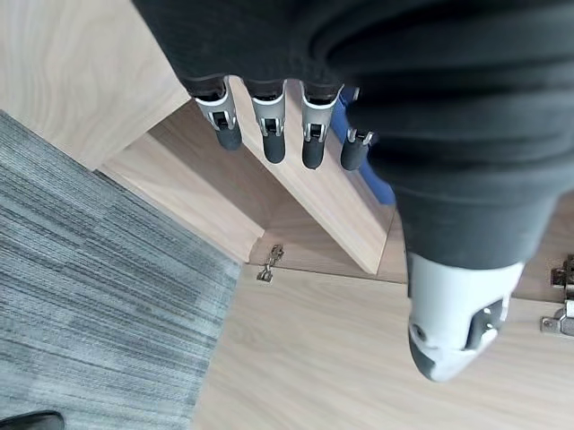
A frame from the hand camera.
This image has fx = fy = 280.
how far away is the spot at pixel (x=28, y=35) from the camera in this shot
Maybe 10.8 inches.
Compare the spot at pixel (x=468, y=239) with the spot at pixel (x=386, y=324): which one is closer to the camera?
Going with the spot at pixel (x=468, y=239).
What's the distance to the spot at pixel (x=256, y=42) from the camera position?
Estimated at 2.6 inches.
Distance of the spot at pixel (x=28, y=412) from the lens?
Roughly 20.0 inches from the viewpoint.
